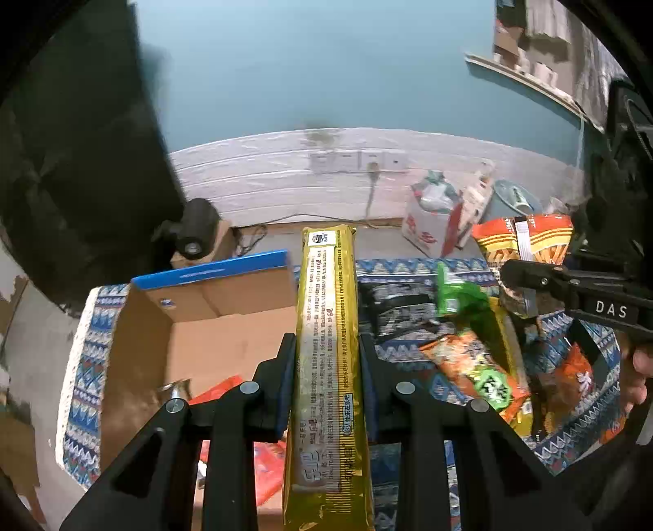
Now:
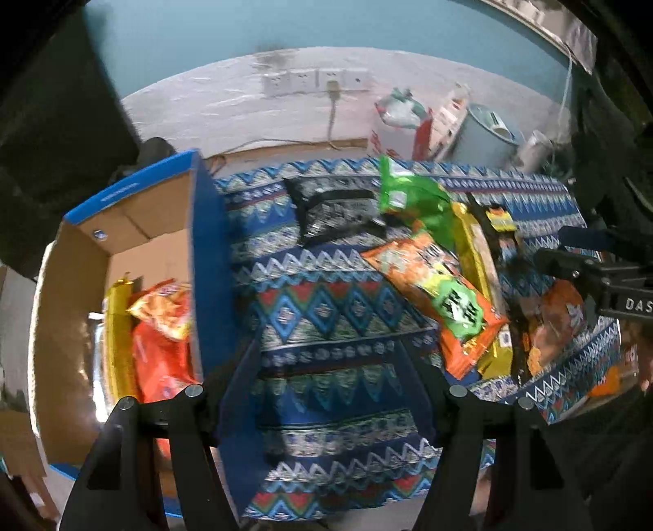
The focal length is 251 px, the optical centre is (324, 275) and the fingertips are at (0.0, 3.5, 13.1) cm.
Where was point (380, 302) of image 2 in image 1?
[433, 386]
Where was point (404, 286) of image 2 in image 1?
[453, 374]
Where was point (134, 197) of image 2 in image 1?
[217, 280]
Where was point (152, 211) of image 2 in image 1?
[230, 293]
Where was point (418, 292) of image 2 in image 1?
[464, 378]
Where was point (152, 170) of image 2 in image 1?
[239, 261]
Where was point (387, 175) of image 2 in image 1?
[442, 283]
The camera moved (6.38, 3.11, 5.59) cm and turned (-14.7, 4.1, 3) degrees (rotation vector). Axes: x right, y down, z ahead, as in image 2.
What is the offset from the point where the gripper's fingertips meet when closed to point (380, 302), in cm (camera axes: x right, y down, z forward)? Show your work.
In image 1: (433, 386)
Lens distortion: too large to triangulate
Depth ≈ 25.4 cm
Right of the camera = (x − centre x) × depth / focal length = (380 − 324) × 25.4 / 251 = 5.7 cm
Down from the camera = (y − centre y) × depth / focal length = (302 − 275) × 25.4 / 251 = 2.7 cm
From the fingertips = (right, down, depth) − fingertips = (5.7, 2.7, 25.4) − (0.0, 3.5, 13.1) = (5.7, -0.8, 12.3) cm
Between the fingers? no
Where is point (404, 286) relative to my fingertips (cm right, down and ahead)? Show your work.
In image 1: (453, 374)
Lens distortion: too large to triangulate
Depth ≈ 23.8 cm
Right of the camera ≈ 7.9 cm
Down from the camera ≈ 1.1 cm
From the fingertips = (right, down, depth) − fingertips = (7.9, 1.1, 23.8) − (0.0, 3.5, 13.1) = (7.9, -2.4, 10.7) cm
Between the fingers? no
